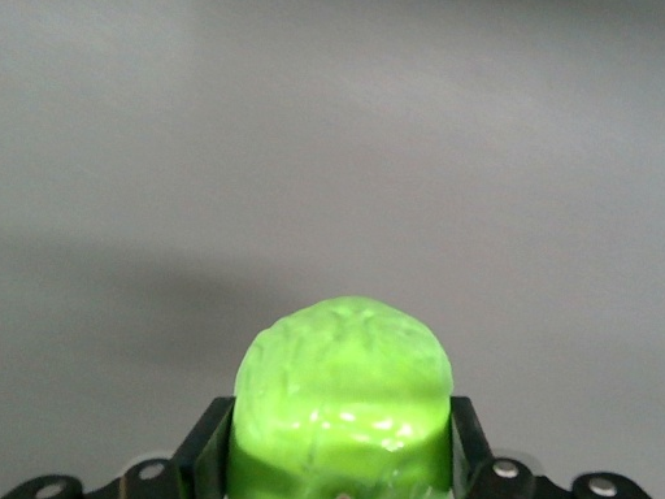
Calculate the distance from the point at (x=126, y=213) to the point at (x=439, y=31). In centimeters, please. Reply in plain English. Answer: The distance is about 31.2cm.
I need to know which is nearer the camera, the point at (x=395, y=359) or the point at (x=109, y=368). Reply in plain English. Answer: That would be the point at (x=395, y=359).
For the point at (x=264, y=409) and the point at (x=439, y=31), which is farther from the camera? Reply in plain English. Answer: It's the point at (x=439, y=31).
How far back from the lens is the point at (x=126, y=213) (centimeters)? Reply in plain English. Answer: The point at (x=126, y=213) sits about 45.1cm away.
Give me the depth of the point at (x=212, y=38). In centimeters, please. Reply in plain English. Answer: The camera is 42.4cm from the point at (x=212, y=38).
Range to the point at (x=599, y=73) (centimeters)? Reply in plain English. Answer: Looks like 42.2cm.
